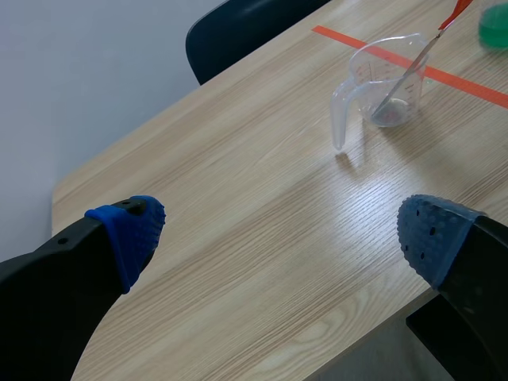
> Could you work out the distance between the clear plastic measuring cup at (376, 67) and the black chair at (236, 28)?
441 millimeters.
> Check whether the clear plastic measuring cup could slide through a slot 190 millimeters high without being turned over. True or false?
True.
